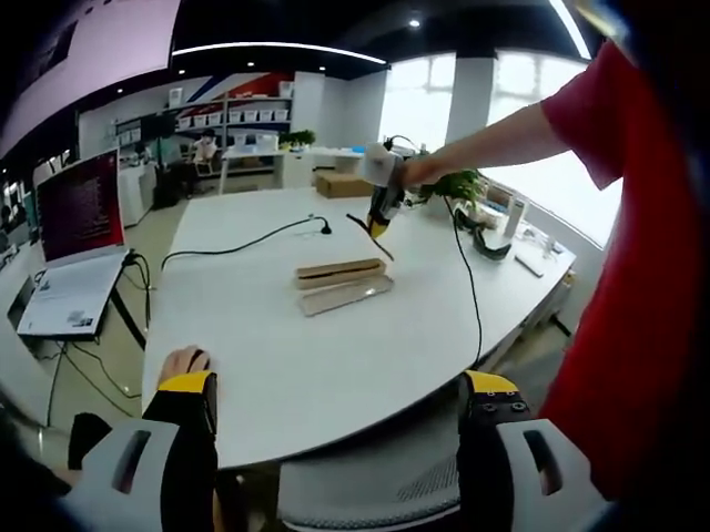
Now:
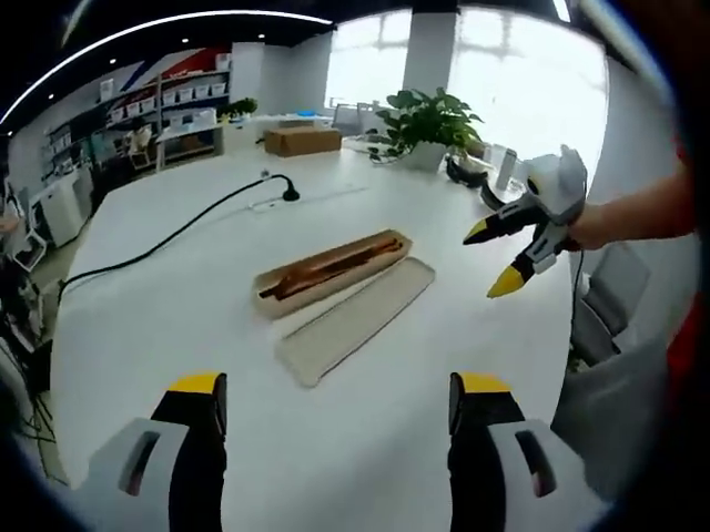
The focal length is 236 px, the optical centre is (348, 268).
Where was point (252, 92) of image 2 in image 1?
[312, 123]
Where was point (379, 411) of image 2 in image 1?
[336, 333]
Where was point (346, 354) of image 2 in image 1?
[330, 309]
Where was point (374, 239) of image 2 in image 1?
[367, 262]
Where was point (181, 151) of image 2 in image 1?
[242, 167]
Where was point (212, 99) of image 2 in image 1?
[274, 123]
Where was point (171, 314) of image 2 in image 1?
[249, 281]
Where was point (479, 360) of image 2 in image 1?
[402, 330]
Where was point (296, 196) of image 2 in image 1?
[329, 232]
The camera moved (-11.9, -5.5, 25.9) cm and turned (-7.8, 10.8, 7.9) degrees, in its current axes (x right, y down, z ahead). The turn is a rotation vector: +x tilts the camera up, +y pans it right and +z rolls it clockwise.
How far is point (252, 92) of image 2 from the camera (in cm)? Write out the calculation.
Match in image 1: (312, 123)
Lens distortion: too large to triangulate
Depth ≈ 394.9 cm
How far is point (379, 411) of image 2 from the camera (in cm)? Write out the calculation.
Match in image 1: (336, 333)
Lens distortion: too large to triangulate
Depth ≈ 17.8 cm
